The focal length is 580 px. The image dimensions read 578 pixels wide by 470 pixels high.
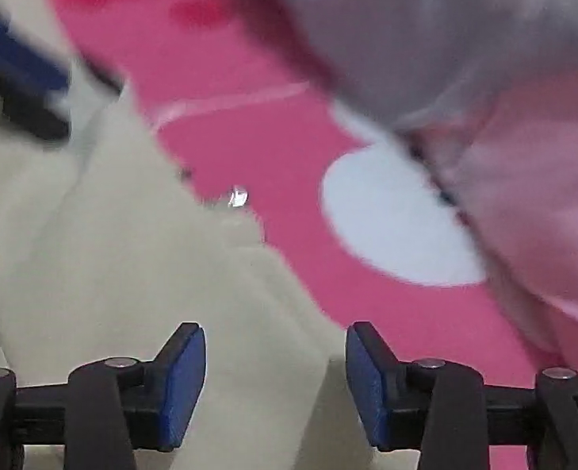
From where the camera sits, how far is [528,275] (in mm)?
249

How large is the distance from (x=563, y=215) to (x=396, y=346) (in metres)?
0.09

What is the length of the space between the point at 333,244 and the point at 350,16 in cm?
12.7

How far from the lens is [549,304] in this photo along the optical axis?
23.8cm

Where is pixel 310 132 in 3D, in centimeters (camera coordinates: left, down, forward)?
(-1.2, -5.8, 33.8)

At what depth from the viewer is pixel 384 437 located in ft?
0.33

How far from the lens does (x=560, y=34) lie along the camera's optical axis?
230mm

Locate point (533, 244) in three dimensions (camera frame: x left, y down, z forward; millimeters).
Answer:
(-107, 5, 248)

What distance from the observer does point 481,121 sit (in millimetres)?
279

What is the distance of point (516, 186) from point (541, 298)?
53 millimetres

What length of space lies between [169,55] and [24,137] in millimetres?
149

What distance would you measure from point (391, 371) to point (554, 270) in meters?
0.16

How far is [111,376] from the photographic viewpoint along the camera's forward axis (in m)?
0.09

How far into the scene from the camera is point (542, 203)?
24.6 cm

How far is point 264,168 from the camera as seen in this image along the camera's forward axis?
1.018ft

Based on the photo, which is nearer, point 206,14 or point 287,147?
point 287,147

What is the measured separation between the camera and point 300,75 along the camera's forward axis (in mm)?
371

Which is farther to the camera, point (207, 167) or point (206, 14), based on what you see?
point (206, 14)

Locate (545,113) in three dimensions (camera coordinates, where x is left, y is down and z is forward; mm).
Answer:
(-115, -53, 246)

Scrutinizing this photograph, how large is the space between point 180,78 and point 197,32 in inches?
2.14
